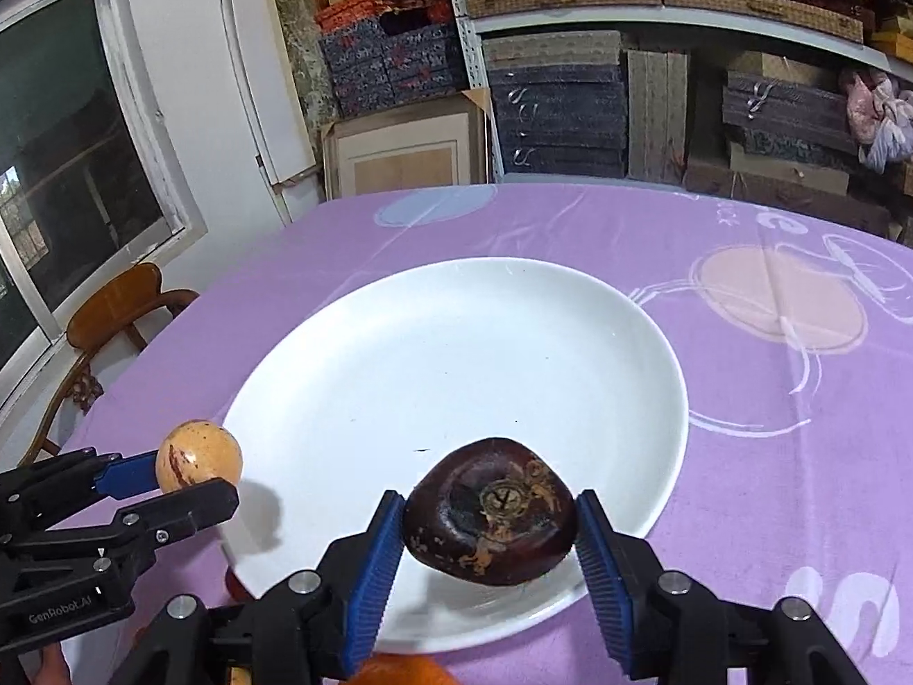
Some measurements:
Determine whether the dark purple fruit near <492, 516> is narrower than 0.8 inches. Yes or no?
No
Which object lies further away from the lens, the pale round fruit near <200, 451> or the white plate?
The white plate
